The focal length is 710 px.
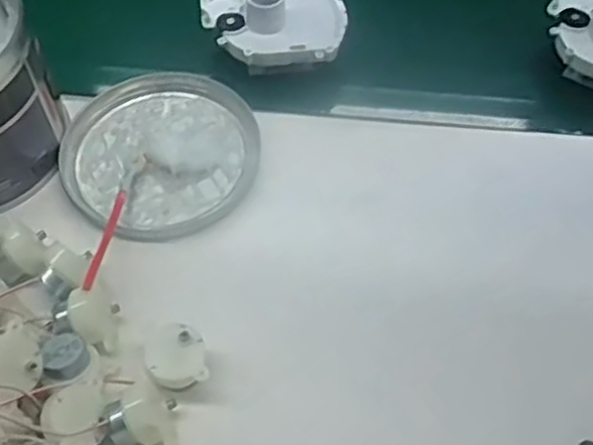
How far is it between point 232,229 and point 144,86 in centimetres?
13.5

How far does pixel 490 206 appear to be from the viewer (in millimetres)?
443

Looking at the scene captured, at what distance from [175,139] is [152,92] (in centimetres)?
5.6

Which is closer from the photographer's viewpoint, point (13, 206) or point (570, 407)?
point (570, 407)

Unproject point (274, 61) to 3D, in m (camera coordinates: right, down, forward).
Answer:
(-0.015, -0.112, 0.492)

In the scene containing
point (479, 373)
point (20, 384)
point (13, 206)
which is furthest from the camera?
point (13, 206)

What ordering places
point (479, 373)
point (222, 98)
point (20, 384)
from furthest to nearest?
point (222, 98), point (479, 373), point (20, 384)

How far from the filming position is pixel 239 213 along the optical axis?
1.462ft

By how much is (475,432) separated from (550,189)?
0.164 metres

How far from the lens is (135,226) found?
0.437m

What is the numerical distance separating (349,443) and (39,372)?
0.162 m

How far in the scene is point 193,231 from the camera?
435mm

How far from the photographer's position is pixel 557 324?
1.324 feet

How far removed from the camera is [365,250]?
0.432 metres

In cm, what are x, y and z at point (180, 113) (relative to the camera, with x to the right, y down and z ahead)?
(-8.2, -7.6, 49.3)

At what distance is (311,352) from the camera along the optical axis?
1.319 ft

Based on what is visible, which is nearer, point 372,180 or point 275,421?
point 275,421

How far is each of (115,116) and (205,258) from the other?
0.131 meters

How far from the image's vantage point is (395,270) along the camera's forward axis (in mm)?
426

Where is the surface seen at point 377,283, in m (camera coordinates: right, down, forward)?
(0.048, 0.036, 0.423)

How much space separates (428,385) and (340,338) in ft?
0.181

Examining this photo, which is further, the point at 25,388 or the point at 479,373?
the point at 479,373

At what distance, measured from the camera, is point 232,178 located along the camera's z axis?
18.14 inches
